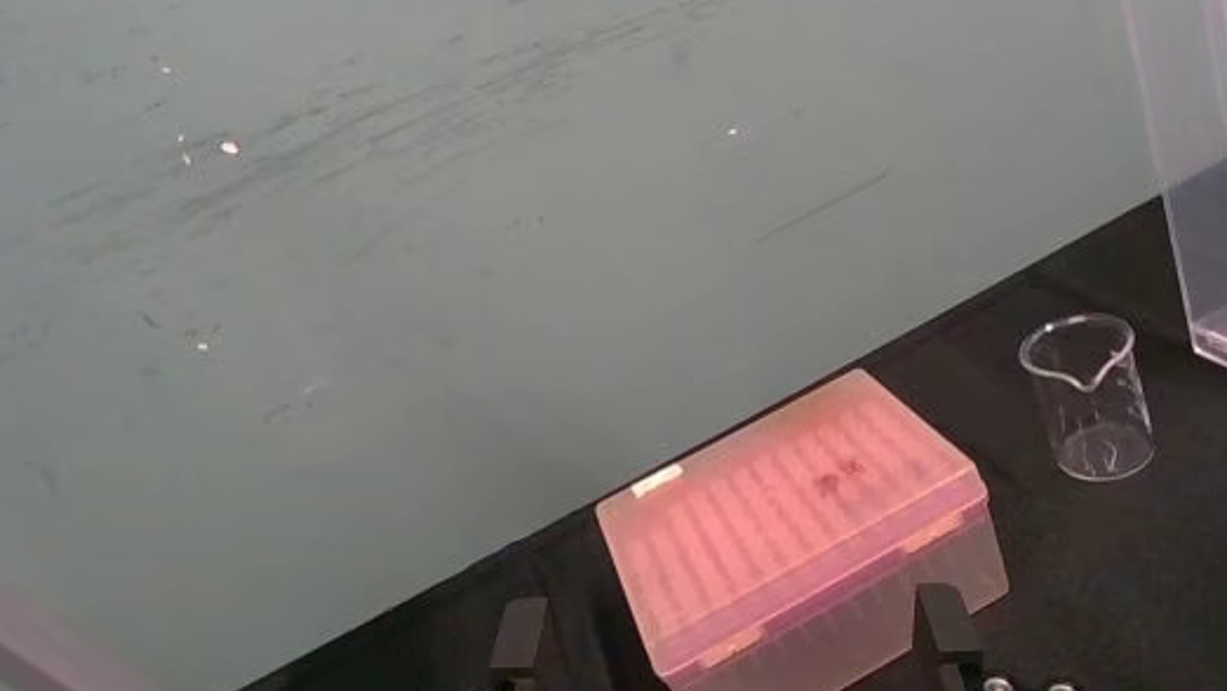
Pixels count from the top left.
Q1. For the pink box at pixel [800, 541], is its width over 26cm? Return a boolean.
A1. False

